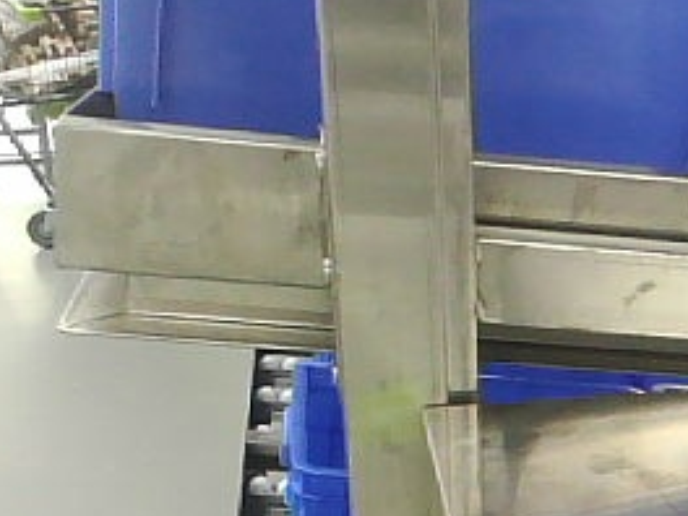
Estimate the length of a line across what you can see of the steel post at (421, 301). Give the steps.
Real size ≈ 6.0 cm
Opposite edges: (337, 305), (472, 300)
Size in the image = √((472 - 337)² + (305 - 300)²) = 135 px
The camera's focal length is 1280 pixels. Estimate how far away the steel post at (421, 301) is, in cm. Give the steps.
Depth = focal length × real size / size in the image = 1280 × 6.0 / 135 = 56.9 cm
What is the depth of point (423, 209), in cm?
55.0
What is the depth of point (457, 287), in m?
0.56
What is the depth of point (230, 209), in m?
0.60
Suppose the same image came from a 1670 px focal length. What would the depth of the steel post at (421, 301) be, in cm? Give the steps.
Depth = focal length × real size / size in the image = 1670 × 6.0 / 135 = 74.2 cm
